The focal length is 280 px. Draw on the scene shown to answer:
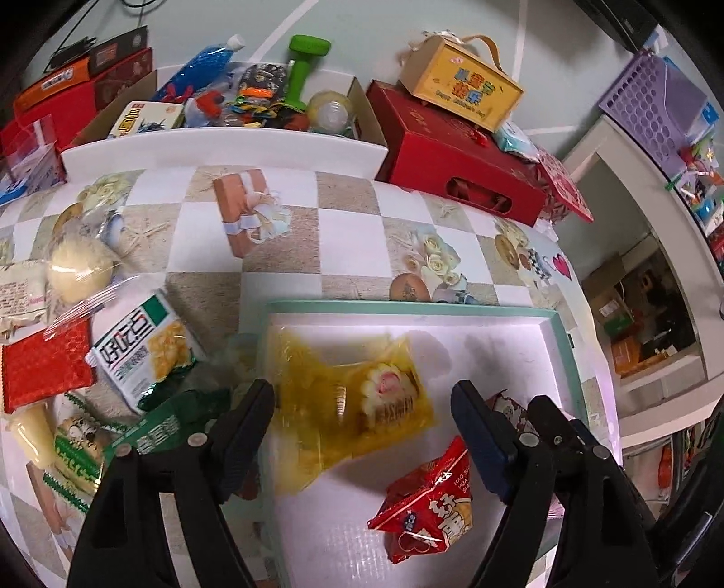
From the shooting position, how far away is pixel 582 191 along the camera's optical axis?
2.370 ft

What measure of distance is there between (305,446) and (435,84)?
0.543 meters

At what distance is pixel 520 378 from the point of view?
23.2 cm

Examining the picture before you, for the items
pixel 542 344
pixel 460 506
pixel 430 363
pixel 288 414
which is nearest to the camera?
pixel 460 506

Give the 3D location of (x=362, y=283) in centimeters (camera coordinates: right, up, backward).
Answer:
(0.1, 2.3, -22.5)

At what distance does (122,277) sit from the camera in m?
0.155

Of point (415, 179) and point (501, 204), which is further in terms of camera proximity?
point (501, 204)

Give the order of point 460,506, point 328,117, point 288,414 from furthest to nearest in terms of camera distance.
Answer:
point 328,117, point 288,414, point 460,506

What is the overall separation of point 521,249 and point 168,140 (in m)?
0.449

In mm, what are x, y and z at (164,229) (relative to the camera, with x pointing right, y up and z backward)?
(-160, 67, -179)

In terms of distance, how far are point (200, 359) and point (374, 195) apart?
8.77 inches

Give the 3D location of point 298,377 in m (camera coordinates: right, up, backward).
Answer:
(-0.038, -0.040, -0.163)

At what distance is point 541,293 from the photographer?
0.302m

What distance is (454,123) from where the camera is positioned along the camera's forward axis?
404 millimetres

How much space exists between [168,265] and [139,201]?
81 mm

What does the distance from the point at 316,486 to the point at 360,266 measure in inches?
6.70

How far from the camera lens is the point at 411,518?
0.113 metres

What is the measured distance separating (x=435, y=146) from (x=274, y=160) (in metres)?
0.219

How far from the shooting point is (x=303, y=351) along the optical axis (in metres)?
0.174

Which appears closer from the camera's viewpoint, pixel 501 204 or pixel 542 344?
pixel 542 344

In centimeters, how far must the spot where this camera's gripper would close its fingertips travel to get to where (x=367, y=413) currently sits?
2.6

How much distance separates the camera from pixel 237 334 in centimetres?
17.6

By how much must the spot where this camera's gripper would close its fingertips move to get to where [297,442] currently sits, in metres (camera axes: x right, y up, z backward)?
(-0.038, -0.045, -0.023)

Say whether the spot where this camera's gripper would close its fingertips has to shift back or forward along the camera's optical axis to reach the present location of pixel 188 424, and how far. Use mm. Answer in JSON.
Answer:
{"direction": "back", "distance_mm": 25}

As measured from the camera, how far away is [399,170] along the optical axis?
340 mm

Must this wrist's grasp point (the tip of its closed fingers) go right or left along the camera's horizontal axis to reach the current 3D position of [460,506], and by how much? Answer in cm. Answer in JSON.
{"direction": "right", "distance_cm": 5.3}

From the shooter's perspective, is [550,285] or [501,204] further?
[501,204]
